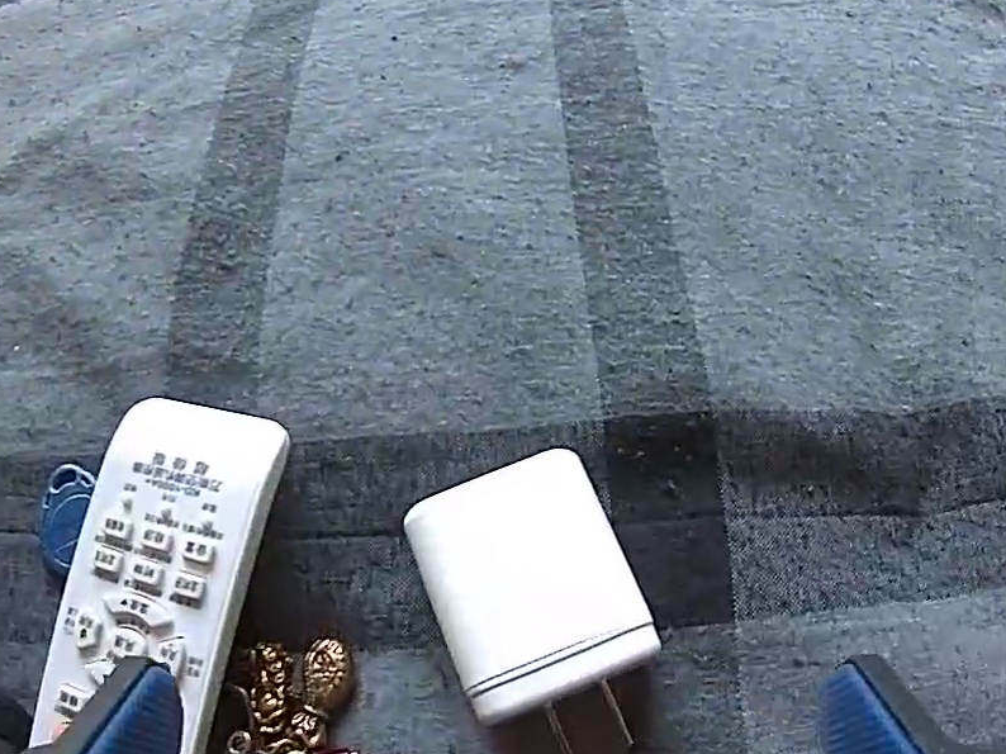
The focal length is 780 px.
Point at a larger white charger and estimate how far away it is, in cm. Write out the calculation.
Pixel: (528, 581)
Endpoints: (448, 649), (635, 577)
Size in the image = sqrt((635 - 448)**2 + (649 - 577)**2) = 200 px
Real size ~ 4.2 cm
Distance = focal length * real size / size in the image = 780 * 4.2 / 200 = 16.4 cm
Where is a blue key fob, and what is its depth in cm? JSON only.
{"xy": [66, 517], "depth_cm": 18.6}
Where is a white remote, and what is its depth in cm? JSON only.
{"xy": [161, 562], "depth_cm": 16.9}
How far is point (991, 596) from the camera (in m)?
0.170
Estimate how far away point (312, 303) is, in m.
0.210
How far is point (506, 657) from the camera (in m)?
0.155
